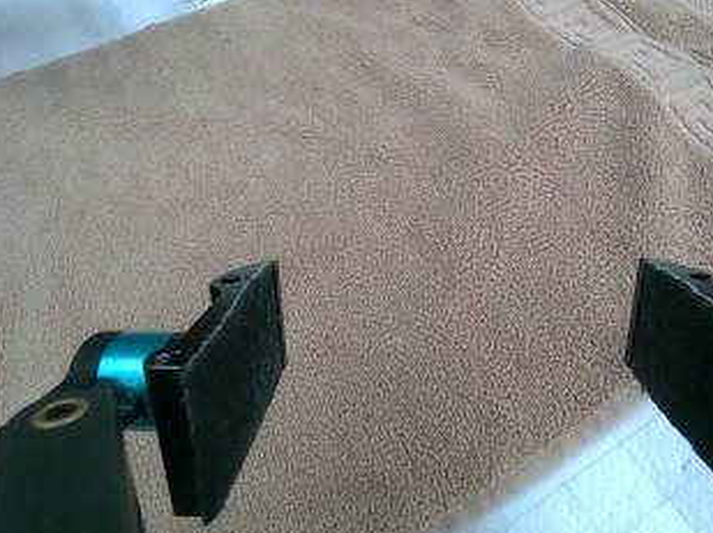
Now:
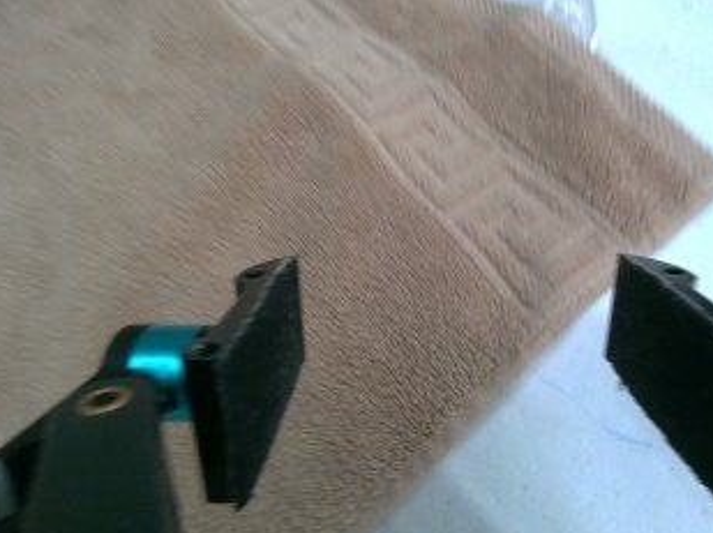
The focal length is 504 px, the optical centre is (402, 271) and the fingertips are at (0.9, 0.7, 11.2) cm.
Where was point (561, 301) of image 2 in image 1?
out of view
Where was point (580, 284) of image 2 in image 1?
out of view
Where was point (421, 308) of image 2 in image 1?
out of view
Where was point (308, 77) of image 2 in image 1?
[607, 60]
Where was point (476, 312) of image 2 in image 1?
out of view
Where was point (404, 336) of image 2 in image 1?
[708, 237]
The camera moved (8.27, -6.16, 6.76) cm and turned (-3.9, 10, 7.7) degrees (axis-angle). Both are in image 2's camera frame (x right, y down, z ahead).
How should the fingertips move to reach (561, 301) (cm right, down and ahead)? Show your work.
Match in image 1: out of view, so can't triangulate
Depth ≈ 15.5 cm
Right of the camera = (x − centre x) × depth / focal length = (561 − 402) × 15.5 / 504 = 4.9 cm
Down from the camera = (y − centre y) × depth / focal length = (301 − 271) × 15.5 / 504 = 0.9 cm
From the fingertips = (right, down, depth) − fingertips = (4.9, 0.9, 15.5) − (0.9, 0.7, 11.2) = (4.0, 0.2, 4.3) cm
Would closing now pinch that exact spot? no
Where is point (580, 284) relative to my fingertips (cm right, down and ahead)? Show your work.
Match in image 1: out of view, so can't triangulate
Depth ≈ 15.8 cm
Right of the camera = (x − centre x) × depth / focal length = (580 − 402) × 15.8 / 504 = 5.6 cm
Down from the camera = (y − centre y) × depth / focal length = (284 − 271) × 15.8 / 504 = 0.4 cm
From the fingertips = (right, down, depth) − fingertips = (5.6, 0.4, 15.8) − (0.9, 0.7, 11.2) = (4.7, -0.3, 4.6) cm
Would closing now pinch that exact spot? no
